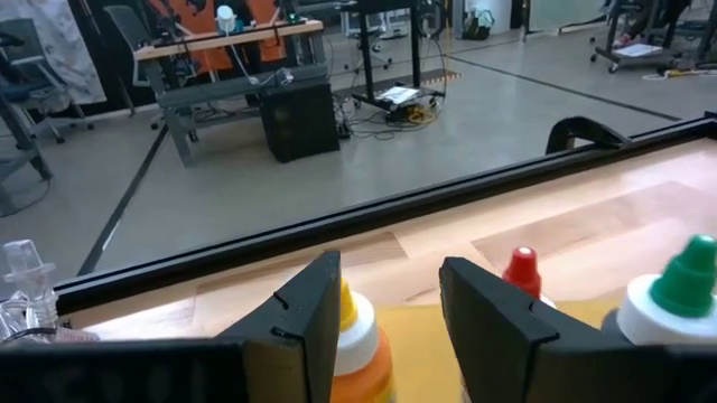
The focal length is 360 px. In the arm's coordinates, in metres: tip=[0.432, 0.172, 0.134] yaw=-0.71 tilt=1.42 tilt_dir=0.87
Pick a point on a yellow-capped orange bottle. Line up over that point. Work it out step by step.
Yellow-capped orange bottle: at (359, 343)
Where the gripper would land: (392, 361)
Gap right in the image ≈ -0.012 m
Gap up in the image ≈ -0.003 m
Image right, in the arm's axes = (cos(yaw), sin(yaw)) = (cos(-0.71), sin(-0.71)) = (0.758, -0.652)
Image up, in the arm's axes = (-sin(yaw), cos(yaw)) = (0.652, 0.758)
Move = gap right * image right + gap up * image up = -0.012 * (0.758, -0.652) + (-0.003) * (0.652, 0.758) = (-0.011, 0.006) m
Goal = tip + move = (0.432, 0.172) + (-0.011, 0.006) = (0.421, 0.178) m
Distance to move = sqrt((-0.011)^2 + 0.006^2) = 0.013 m
Lined up to begin with (within 0.02 m)? 0.013 < 0.02, so yes
